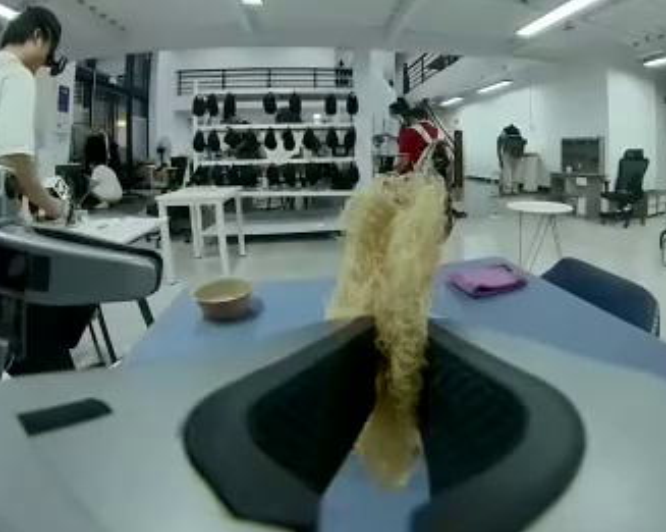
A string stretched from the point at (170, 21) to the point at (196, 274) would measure 10.4ft.
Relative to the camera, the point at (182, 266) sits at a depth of 10.1ft.
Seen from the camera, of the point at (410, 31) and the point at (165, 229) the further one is the point at (410, 31).
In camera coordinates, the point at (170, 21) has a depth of 9.8ft.
